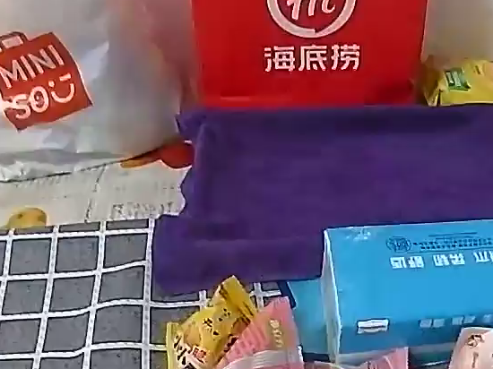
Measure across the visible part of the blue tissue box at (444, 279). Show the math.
Physical size ~ 9.1 cm
Endpoints: (441, 223), (448, 355)
Apparent size = sqrt((448 - 441)**2 + (355 - 223)**2) = 132 px
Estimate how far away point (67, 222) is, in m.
0.463
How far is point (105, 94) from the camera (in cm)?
47.8
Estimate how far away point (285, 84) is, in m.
0.547
